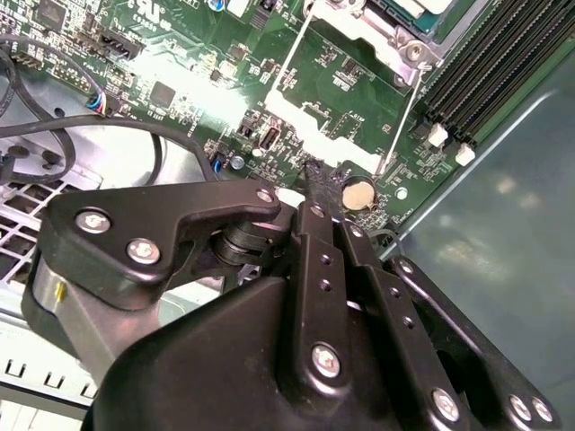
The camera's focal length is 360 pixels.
The camera depth at the single cpu cover @ (x=364, y=27) is 16.1 cm.
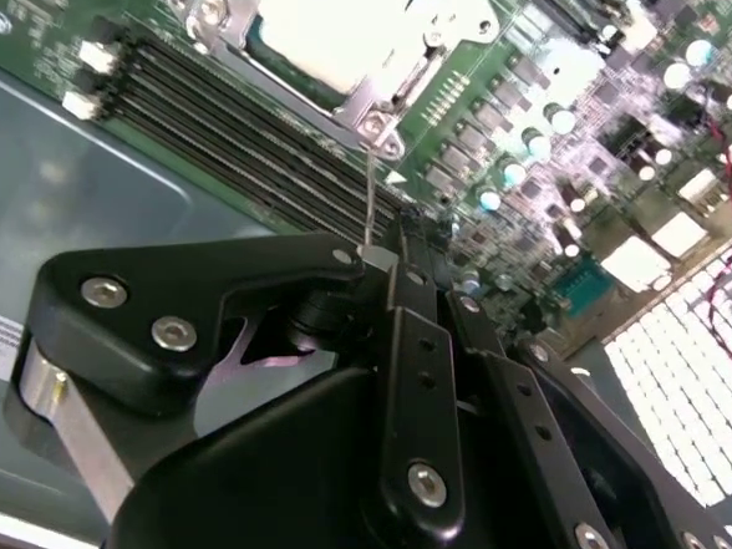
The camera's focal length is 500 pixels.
The camera depth at the single locking lever @ (x=371, y=197) is 20.9 cm.
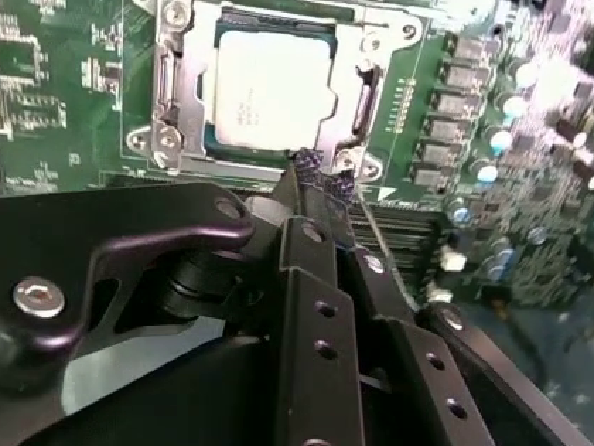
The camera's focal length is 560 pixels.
The camera depth at the cpu @ (x=269, y=85) is 20.1 cm.
